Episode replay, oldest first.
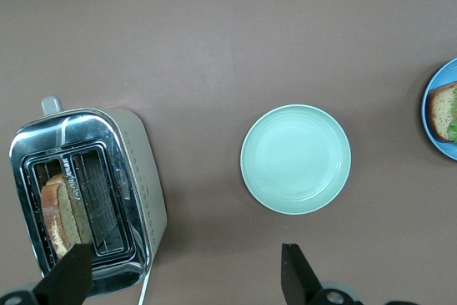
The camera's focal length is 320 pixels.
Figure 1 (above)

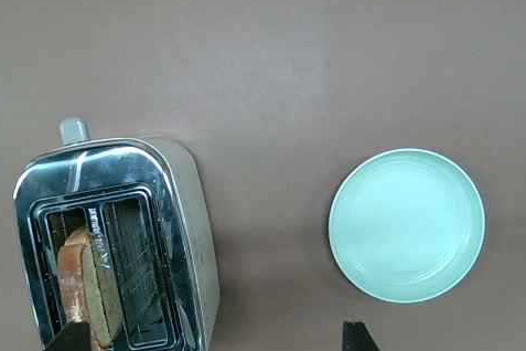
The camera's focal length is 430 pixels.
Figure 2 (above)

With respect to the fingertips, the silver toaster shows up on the left side of the frame.
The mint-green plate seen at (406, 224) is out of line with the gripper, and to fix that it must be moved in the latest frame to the left.
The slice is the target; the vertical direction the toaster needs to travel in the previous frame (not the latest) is down.
